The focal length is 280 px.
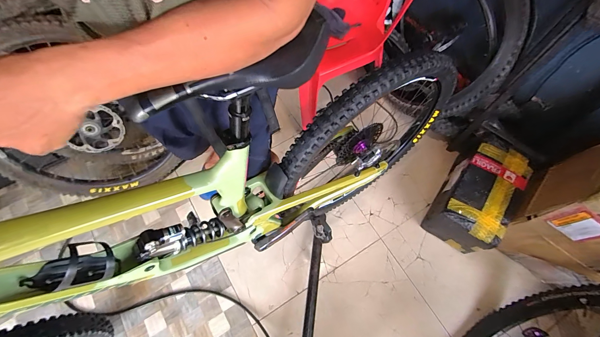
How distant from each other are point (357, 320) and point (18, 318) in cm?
125.6

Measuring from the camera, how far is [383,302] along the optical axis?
1.05 metres

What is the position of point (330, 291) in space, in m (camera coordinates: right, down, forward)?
(0.116, 0.471, 1.076)

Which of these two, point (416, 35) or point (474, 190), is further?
point (416, 35)

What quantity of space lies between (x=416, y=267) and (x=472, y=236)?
9.95 inches

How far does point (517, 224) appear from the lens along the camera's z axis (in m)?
0.94

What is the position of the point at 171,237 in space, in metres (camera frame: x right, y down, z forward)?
(-0.268, 0.144, 0.598)

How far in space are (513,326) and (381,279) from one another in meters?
0.43

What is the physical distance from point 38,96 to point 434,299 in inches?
47.89

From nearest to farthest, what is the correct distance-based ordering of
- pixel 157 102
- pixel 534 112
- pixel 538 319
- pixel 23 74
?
pixel 23 74 < pixel 157 102 < pixel 538 319 < pixel 534 112

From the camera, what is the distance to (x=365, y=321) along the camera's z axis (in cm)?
103.6

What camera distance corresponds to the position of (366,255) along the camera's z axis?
43.87 inches

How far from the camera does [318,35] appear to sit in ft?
1.20

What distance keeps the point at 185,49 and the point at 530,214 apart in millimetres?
1080

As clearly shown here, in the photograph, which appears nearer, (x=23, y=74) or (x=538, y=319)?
(x=23, y=74)

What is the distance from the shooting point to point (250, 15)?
289 mm

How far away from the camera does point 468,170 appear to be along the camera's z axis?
1.01 m

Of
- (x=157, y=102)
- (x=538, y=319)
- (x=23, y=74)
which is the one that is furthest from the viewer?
(x=538, y=319)

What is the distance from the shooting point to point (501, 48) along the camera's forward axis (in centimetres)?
91.9

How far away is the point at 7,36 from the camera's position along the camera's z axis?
0.77 m

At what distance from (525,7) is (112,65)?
1.15 meters

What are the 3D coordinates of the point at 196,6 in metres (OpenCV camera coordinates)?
(-0.102, -0.159, 0.282)

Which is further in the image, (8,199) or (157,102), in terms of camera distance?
(8,199)
